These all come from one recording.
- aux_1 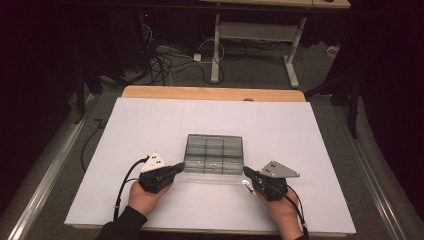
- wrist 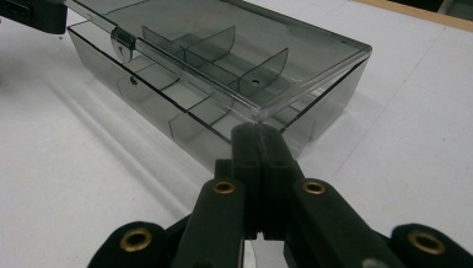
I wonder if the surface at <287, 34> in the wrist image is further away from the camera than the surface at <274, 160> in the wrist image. Yes.
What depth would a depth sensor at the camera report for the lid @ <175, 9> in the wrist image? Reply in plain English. I'd say 24 cm.
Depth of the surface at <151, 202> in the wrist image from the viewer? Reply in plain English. 15 cm, roughly.
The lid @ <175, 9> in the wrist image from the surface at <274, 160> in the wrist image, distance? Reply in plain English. That's roughly 21 cm.
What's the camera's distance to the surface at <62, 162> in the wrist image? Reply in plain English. The depth is 16 cm.
